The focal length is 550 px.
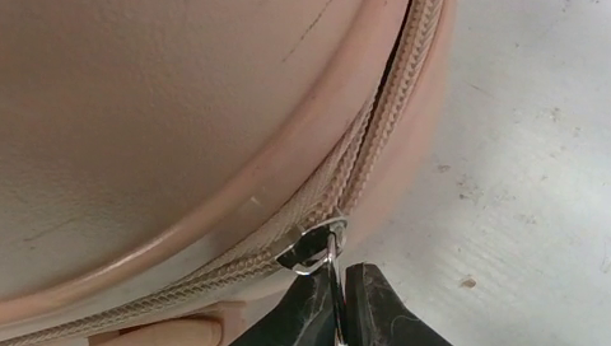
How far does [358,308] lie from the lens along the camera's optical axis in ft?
0.339

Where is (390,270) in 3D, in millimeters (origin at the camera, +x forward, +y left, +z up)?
(210, -33, -38)

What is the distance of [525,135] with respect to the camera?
0.209 meters

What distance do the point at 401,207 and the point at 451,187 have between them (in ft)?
0.069

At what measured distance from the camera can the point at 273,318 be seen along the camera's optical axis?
10.0 cm

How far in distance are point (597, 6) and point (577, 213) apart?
0.084 meters

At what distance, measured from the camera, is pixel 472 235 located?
20.5cm

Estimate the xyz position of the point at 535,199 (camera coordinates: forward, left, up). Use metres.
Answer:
(0.202, -0.087, -0.010)

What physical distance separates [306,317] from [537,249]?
5.08 inches

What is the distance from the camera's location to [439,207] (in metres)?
0.211

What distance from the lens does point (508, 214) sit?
8.00 inches

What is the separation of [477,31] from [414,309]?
11.6 cm

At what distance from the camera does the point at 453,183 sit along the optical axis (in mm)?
212

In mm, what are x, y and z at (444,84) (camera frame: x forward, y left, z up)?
(222, -57, 36)

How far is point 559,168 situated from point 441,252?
0.055 meters

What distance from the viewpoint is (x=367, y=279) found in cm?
12.4

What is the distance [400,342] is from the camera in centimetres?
8.6

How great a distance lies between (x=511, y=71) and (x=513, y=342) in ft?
0.346
